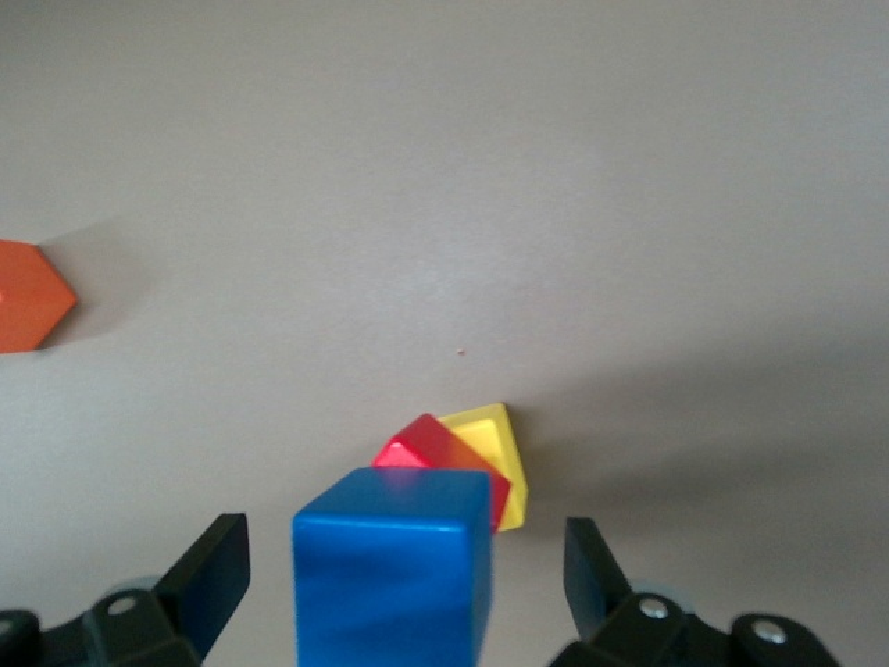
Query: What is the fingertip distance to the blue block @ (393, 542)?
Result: Approximately 1.0 inches
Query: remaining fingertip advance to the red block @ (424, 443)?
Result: Approximately 1.8 inches
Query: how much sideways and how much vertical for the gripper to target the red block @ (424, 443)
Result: Right 0.1 inches and up 0.5 inches
